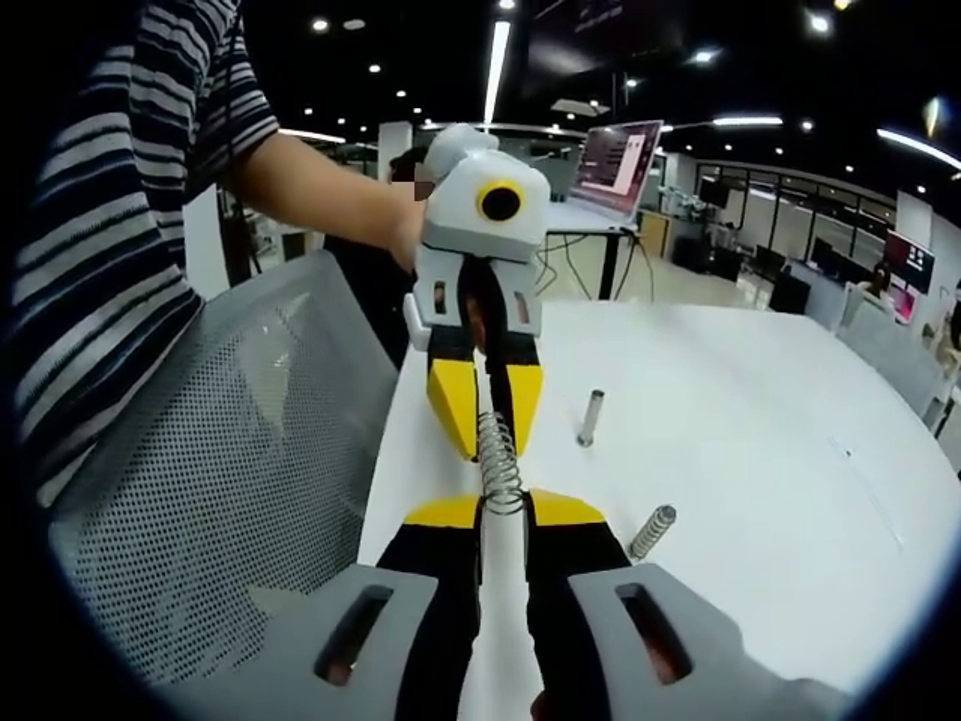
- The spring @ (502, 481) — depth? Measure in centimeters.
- The z-distance from the camera to the spring @ (502, 481) is 12.4 centimeters.
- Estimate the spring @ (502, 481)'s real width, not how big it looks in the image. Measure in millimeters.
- The real width of the spring @ (502, 481) is roughly 16 millimeters.
